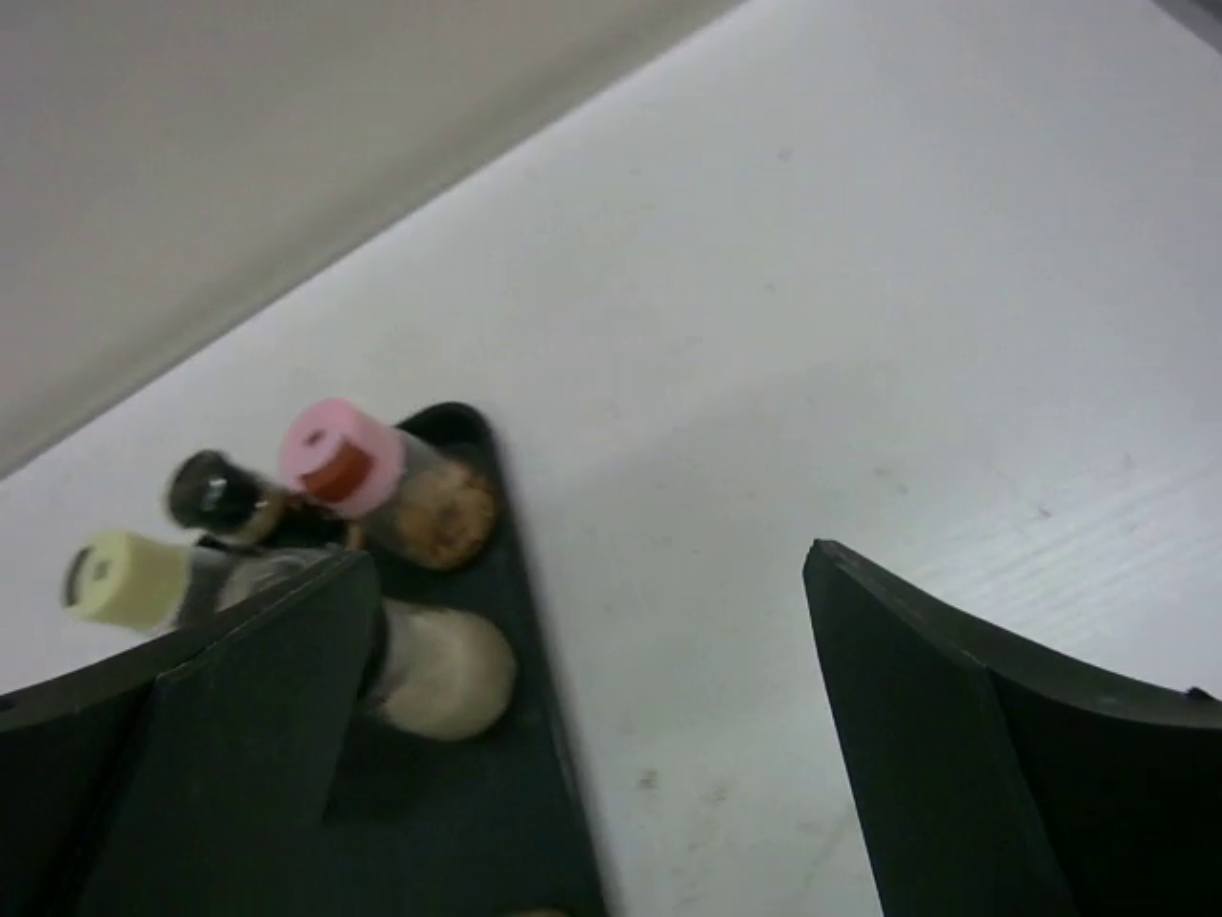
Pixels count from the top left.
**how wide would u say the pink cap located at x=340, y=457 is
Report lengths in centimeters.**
6 centimeters

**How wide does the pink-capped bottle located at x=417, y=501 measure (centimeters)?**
5 centimeters

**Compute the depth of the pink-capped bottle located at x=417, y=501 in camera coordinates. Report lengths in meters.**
0.37 meters

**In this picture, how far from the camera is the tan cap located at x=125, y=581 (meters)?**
0.36 meters

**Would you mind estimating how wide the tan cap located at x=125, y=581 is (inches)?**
2 inches

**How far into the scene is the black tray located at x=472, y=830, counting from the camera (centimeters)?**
35 centimeters

